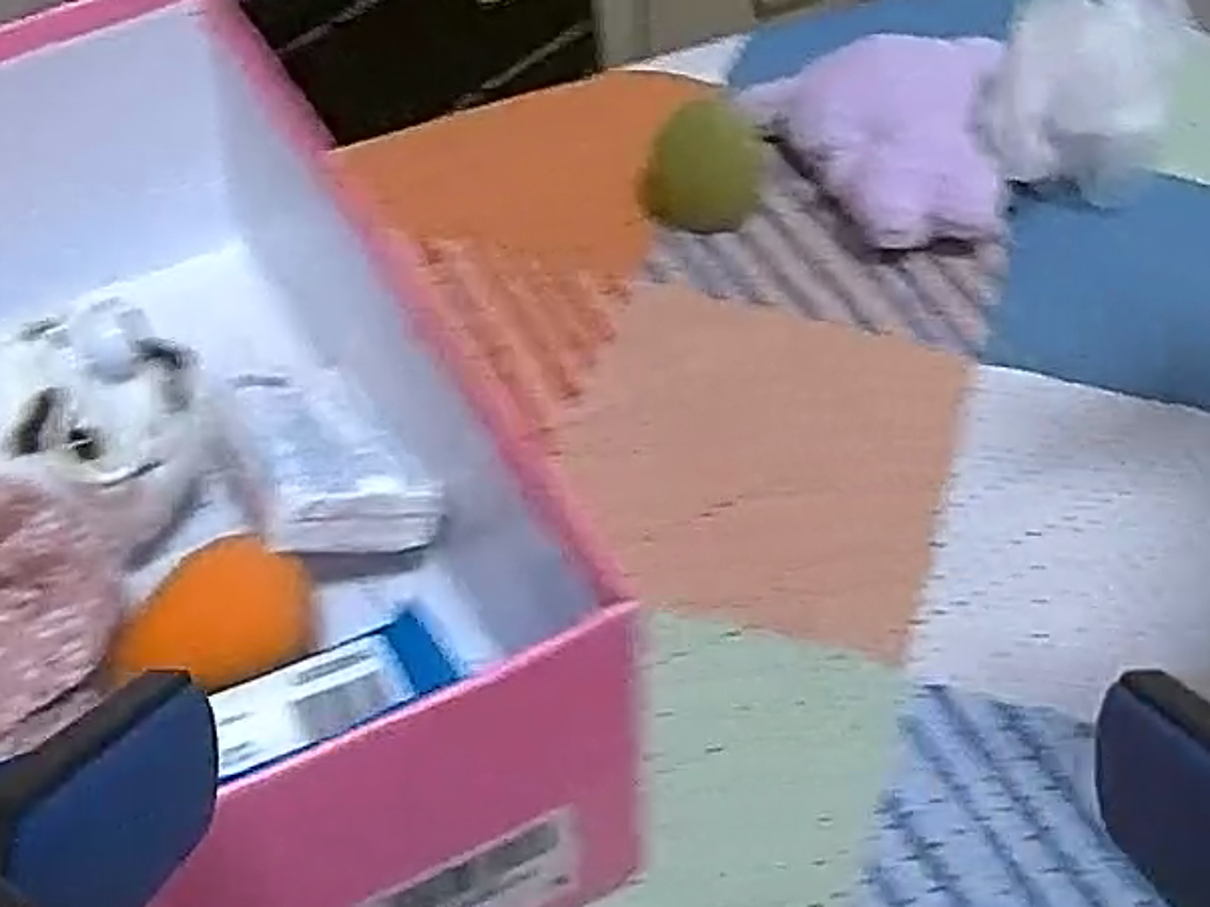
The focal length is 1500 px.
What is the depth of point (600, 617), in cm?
26.5
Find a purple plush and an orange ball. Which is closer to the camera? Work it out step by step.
Purple plush: at (905, 131), depth ≈ 50.7 cm
Orange ball: at (215, 609), depth ≈ 36.0 cm
Depths: 36.0 < 50.7
Closer: orange ball
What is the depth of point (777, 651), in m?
0.392
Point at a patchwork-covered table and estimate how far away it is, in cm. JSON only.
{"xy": [825, 506], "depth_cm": 42.8}
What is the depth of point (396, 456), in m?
0.391
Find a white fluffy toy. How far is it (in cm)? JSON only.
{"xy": [1086, 77], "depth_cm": 47.8}
